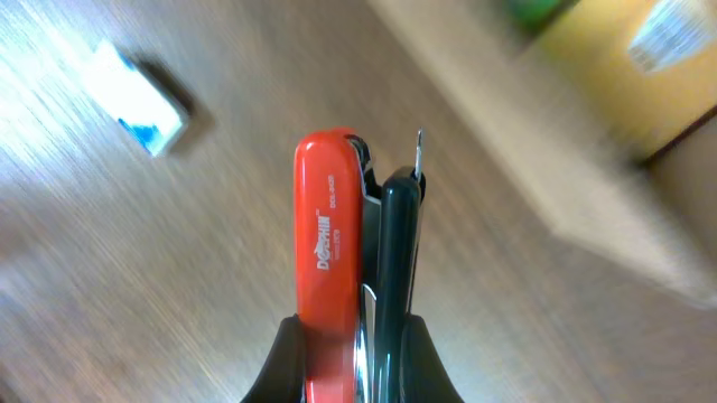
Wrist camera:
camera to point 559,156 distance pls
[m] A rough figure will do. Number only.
0.19
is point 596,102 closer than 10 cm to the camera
No.
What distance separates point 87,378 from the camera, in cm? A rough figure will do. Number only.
24
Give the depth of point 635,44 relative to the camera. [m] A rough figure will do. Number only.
0.17
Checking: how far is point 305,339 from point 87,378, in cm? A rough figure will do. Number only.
25
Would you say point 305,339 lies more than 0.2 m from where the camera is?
No.
